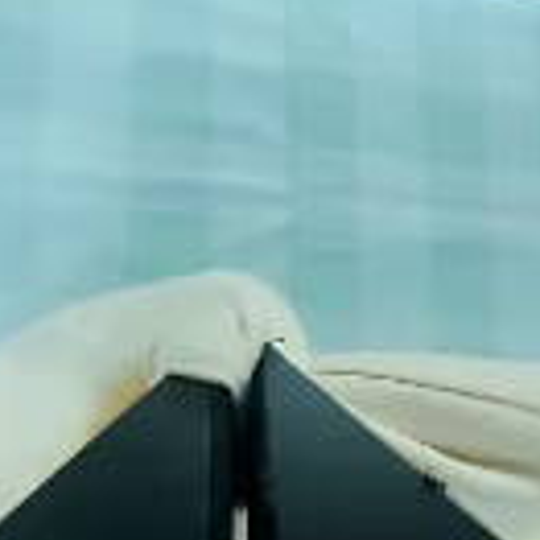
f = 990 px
What's the distance to pixel x=496, y=348 from the camera position in cm? Tell me briefly.
50.0 centimeters.
Depth estimate for pixel x=401, y=166, please. (Unit: cm) Tell me briefly.
Depth: 50.0 centimeters.
Give me the range from the camera to pixel x=249, y=14. (Unit: cm) Tell me briefly.
About 48.2 centimeters.
does the camera sit more than 80 centimeters from pixel x=331, y=175
True or false?
false
Depth estimate for pixel x=422, y=138, please. (Unit: cm) Tell me briefly.
Depth: 50.8 centimeters.
Depth estimate for pixel x=261, y=261, please. (Unit: cm) Tell me briefly.
Pixel x=261, y=261 sits about 45.7 centimeters away.
Tell me the distance from the camera to pixel x=418, y=199. (Unit: cm) Tell me briefly.
Depth: 50.0 centimeters.
